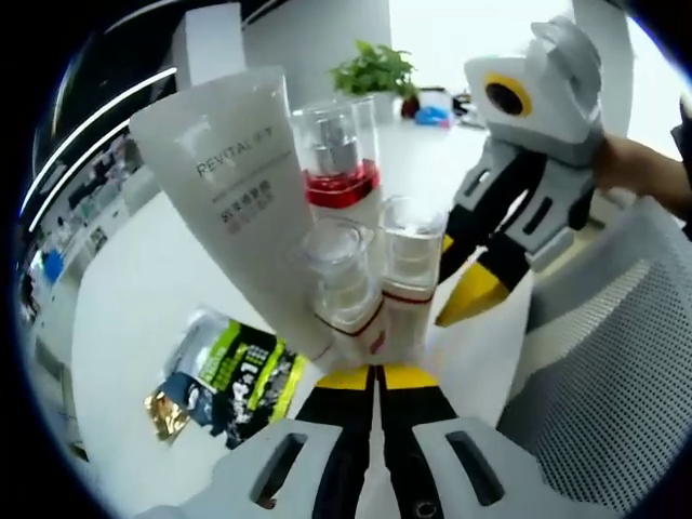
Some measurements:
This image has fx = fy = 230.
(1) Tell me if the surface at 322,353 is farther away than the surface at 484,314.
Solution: Nope.
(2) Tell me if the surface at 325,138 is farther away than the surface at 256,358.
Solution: Nope.
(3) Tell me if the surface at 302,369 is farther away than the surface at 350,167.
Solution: Yep.
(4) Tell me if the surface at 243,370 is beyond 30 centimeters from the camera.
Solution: Nope.
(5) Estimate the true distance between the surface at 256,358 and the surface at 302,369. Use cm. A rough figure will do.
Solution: 4
